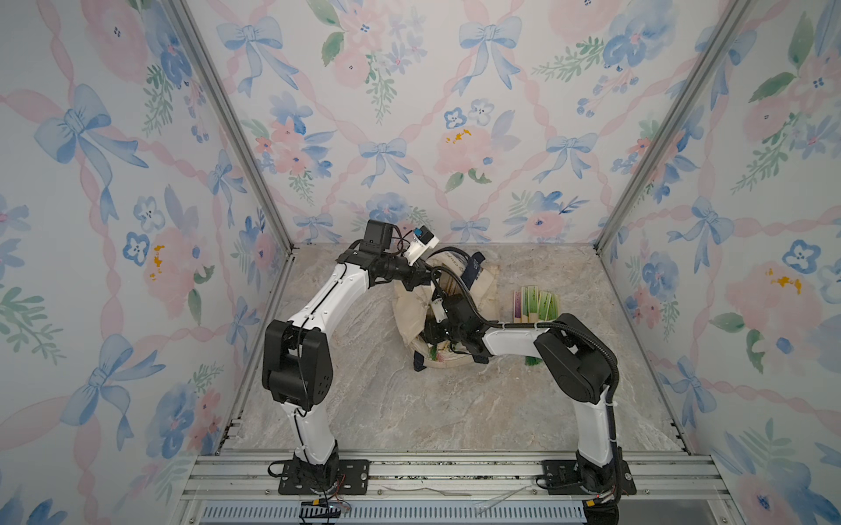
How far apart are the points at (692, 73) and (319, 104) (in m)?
0.951
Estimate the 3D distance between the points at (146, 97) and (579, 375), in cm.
95.0
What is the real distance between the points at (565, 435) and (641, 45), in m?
0.966
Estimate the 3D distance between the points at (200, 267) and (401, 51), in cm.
71.5
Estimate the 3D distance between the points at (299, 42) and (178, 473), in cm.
102.1
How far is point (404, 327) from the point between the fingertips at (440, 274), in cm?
18.5
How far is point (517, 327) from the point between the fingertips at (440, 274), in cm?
25.6
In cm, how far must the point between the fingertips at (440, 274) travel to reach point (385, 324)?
29.0
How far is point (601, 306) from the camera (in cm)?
106.8
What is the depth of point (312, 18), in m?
0.738
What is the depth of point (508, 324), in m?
0.689
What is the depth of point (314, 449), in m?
0.611
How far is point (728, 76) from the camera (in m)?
0.751
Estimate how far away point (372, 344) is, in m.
0.975
